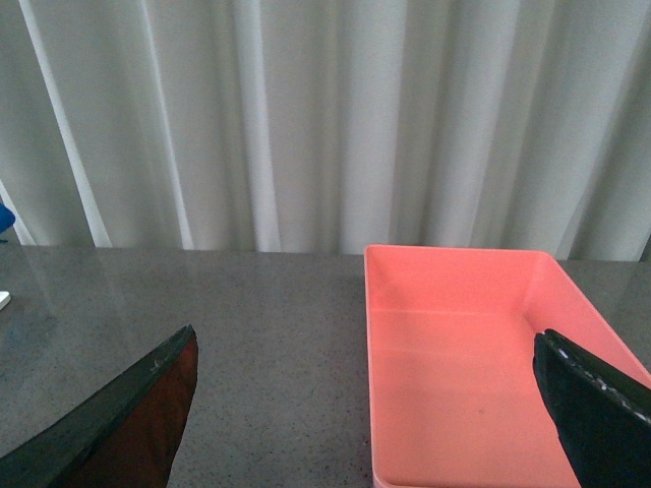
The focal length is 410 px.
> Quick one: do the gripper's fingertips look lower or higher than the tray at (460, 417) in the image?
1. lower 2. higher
2
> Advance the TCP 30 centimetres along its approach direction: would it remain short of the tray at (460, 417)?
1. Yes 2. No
2
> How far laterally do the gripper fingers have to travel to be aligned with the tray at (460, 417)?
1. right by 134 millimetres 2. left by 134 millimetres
1
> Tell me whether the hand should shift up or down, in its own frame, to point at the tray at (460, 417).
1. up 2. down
2
